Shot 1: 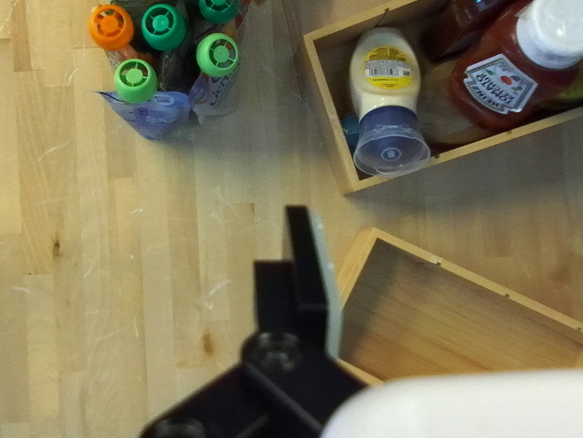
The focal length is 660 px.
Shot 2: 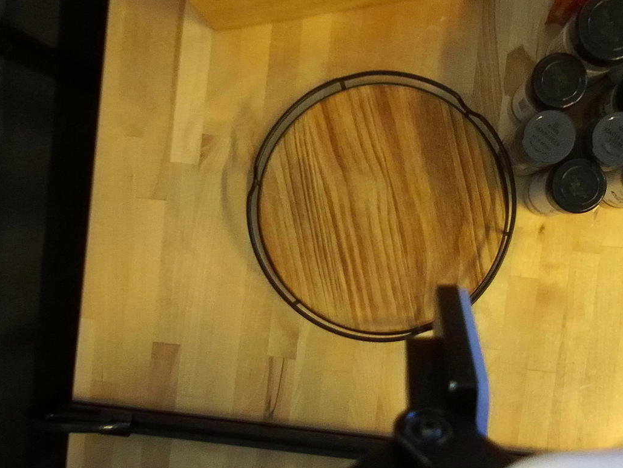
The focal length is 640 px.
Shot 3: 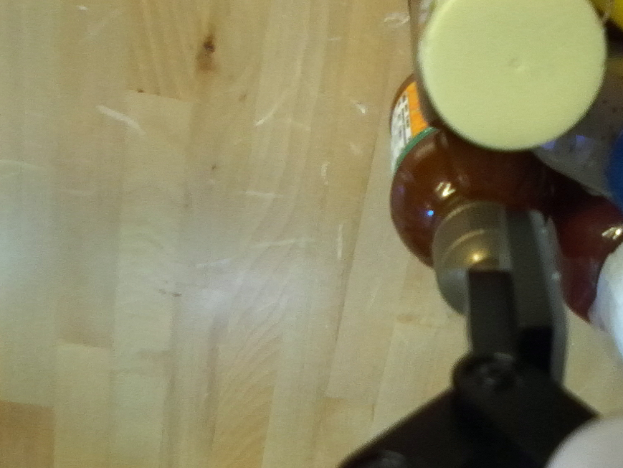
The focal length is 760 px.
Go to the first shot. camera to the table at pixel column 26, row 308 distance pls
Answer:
About 61.0cm.
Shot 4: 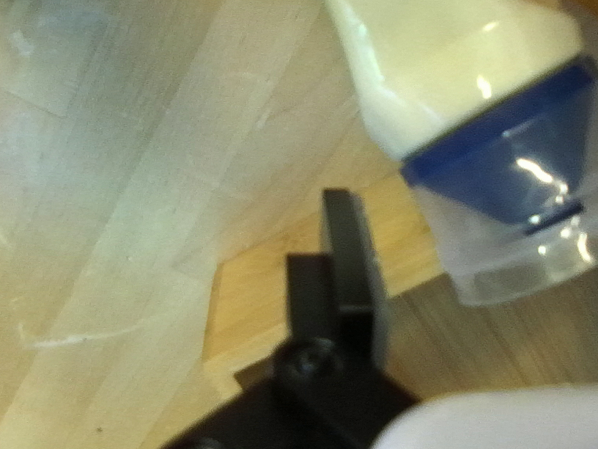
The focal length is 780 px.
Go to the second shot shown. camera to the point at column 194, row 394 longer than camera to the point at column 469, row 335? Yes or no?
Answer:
Yes.
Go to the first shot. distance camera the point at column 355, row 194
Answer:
About 64.9cm.
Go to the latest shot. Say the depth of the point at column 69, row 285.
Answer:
About 28.4cm.
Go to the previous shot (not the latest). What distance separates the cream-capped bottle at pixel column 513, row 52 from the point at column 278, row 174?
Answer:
About 23.8cm.
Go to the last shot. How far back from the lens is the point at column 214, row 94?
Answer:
About 24.9cm.
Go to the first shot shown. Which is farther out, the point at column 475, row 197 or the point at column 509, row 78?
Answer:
The point at column 475, row 197.
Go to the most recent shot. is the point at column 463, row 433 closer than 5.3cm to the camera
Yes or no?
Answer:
No.
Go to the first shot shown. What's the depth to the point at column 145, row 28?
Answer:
About 47.3cm.
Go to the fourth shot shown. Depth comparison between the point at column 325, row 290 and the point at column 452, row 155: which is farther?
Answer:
The point at column 452, row 155.
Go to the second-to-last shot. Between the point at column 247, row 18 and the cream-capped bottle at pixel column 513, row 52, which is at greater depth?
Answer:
The point at column 247, row 18.
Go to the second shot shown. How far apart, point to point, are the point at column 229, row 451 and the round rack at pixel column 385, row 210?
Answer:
About 28.3cm.
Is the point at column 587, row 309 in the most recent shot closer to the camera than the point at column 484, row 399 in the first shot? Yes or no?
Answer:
No.
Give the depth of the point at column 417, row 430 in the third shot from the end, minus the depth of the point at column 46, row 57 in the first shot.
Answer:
-51.7cm.
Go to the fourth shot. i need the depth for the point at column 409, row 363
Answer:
About 29.4cm.
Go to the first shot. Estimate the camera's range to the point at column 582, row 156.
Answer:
About 67.7cm.
